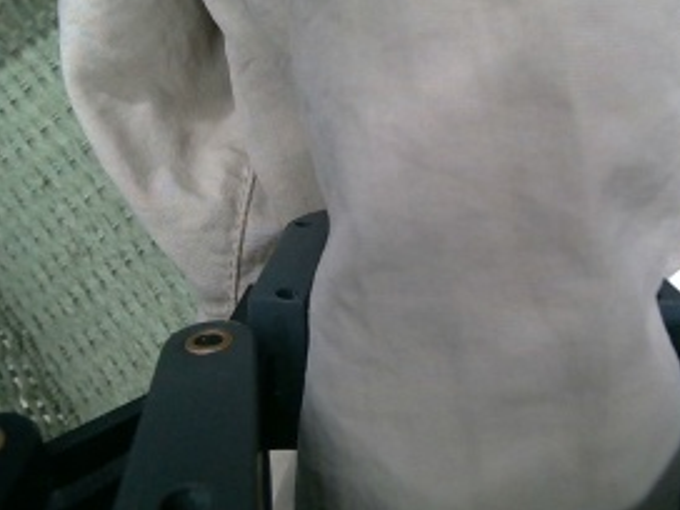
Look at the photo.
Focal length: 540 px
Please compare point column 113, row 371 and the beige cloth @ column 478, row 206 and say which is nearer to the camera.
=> The beige cloth @ column 478, row 206.
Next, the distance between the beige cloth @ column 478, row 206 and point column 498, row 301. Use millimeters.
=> 11 mm.
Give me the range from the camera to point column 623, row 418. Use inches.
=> 2.3 in.
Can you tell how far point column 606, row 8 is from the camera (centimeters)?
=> 5.7 cm.
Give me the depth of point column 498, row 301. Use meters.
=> 0.062 m.
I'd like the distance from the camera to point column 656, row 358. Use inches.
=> 2.4 in.
